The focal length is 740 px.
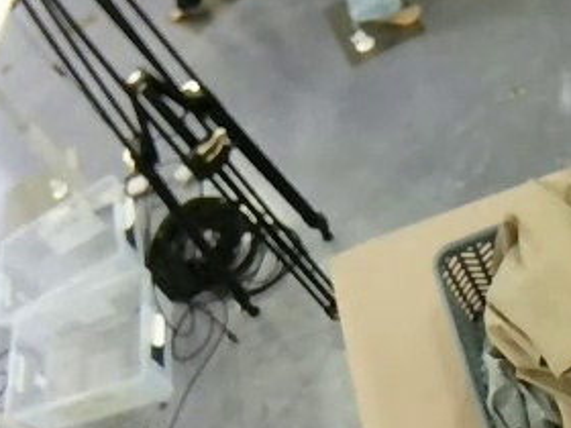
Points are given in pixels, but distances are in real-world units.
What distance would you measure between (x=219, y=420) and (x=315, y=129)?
861 millimetres

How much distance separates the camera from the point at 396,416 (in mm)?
722

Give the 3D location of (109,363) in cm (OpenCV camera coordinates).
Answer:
(-47.3, 38.1, 189.5)

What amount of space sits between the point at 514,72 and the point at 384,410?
1456 mm

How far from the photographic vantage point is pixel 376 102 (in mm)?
2086

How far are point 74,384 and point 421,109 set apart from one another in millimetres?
1198

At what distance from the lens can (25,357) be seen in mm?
1964

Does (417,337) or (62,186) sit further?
(62,186)

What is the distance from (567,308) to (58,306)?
63.22 inches

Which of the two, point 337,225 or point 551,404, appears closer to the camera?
point 551,404

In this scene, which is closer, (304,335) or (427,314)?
(427,314)

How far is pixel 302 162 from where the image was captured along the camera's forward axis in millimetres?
2068

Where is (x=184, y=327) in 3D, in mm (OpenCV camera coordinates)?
(-275, 297, 1965)

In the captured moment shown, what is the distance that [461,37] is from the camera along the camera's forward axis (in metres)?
2.102

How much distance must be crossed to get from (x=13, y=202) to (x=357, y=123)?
1.347 m

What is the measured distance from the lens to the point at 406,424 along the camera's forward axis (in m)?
0.712

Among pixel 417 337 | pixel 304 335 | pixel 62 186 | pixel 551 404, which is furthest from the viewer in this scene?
pixel 62 186

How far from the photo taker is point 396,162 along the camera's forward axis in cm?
193.7

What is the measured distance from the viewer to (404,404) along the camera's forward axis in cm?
72.6

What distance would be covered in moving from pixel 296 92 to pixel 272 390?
36.43 inches

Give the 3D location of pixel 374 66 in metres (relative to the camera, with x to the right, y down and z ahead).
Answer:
(0.254, -0.443, 2.176)

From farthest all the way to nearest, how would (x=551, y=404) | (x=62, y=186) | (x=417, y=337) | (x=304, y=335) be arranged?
(x=62, y=186) > (x=304, y=335) > (x=417, y=337) > (x=551, y=404)

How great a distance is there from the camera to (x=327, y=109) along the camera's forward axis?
7.043 ft
